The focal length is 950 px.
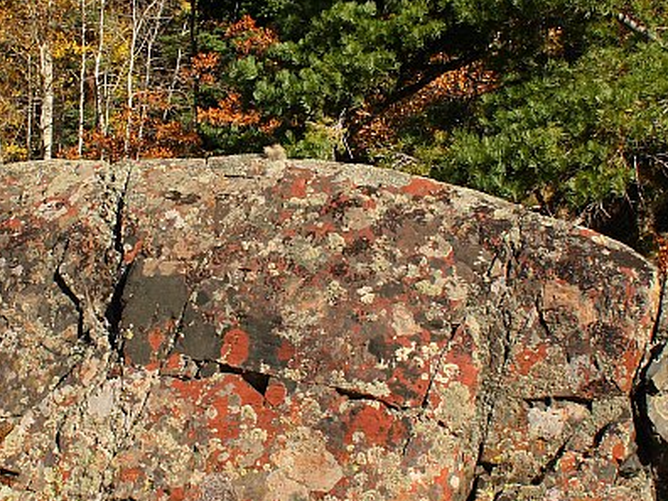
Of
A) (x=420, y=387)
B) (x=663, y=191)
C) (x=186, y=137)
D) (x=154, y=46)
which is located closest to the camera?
(x=420, y=387)

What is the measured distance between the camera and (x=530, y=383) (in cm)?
489

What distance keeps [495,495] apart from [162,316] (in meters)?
1.93

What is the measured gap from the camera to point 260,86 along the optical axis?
9.58m

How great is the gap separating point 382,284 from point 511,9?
191 inches

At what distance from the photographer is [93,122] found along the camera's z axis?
2419 centimetres

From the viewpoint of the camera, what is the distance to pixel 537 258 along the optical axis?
5105 millimetres

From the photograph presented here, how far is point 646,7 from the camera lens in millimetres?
9705

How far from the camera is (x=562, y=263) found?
509 cm

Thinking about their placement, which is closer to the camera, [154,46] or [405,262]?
[405,262]

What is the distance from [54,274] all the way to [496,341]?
249 cm

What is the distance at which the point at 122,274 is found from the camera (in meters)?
5.31

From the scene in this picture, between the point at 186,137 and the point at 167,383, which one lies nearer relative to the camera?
the point at 167,383

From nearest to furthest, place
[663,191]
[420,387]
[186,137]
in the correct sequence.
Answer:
[420,387] → [663,191] → [186,137]

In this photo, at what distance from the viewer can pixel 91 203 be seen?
18.2 ft

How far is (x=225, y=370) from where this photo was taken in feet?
16.0

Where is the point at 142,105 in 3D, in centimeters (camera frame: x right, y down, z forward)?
(-455, -344, 2209)

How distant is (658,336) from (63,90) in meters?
23.1

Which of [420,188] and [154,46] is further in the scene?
[154,46]

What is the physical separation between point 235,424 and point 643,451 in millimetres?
2026

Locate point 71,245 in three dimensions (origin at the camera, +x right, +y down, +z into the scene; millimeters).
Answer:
(-1530, -30, 5409)

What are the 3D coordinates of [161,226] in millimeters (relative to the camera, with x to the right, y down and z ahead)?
(-999, -136, 5390)

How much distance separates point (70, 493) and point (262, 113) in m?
5.89
